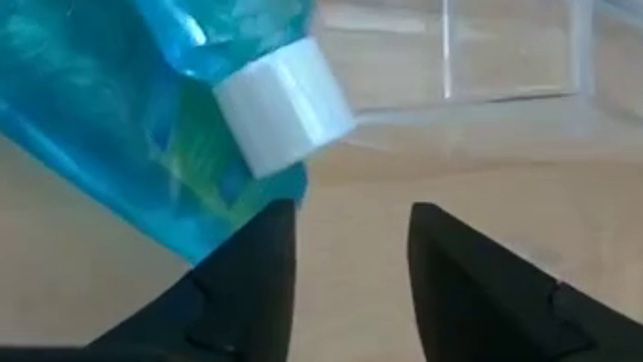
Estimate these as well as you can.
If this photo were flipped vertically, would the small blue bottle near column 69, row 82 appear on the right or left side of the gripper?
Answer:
left
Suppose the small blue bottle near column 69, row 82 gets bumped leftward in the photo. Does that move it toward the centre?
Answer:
no
